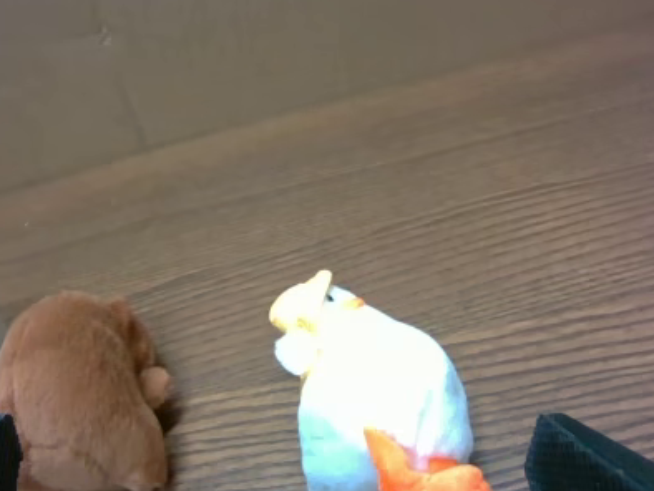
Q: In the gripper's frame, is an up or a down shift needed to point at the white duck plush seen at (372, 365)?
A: It's down in the gripper's frame.
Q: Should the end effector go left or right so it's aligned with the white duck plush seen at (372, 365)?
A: I'd say right.
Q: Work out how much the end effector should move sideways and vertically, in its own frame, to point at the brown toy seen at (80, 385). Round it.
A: Move the gripper 9 cm to the left and 9 cm down.
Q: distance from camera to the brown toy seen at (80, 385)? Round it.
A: 25 cm or so.
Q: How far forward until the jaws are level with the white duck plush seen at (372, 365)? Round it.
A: That'd be 10 cm.
